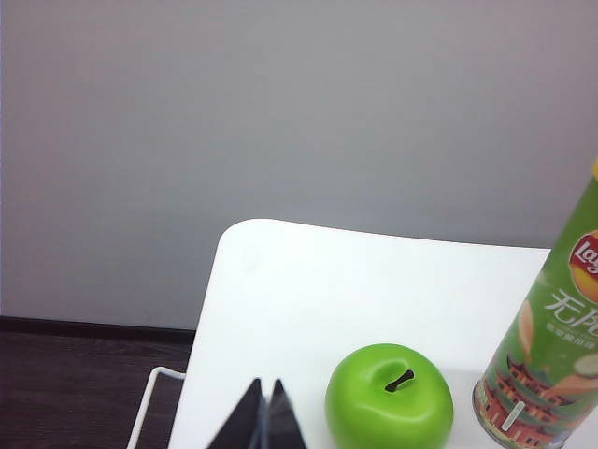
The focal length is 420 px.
how far is the apple away from the gripper tips
In centimetres, please. Round it. Leave out the unit.
18
The can: left or right of the hand?
right
Tell me the along-axis distance from the gripper's tips to the can. In centimetres, please. Round it. Leave out the unit.
12
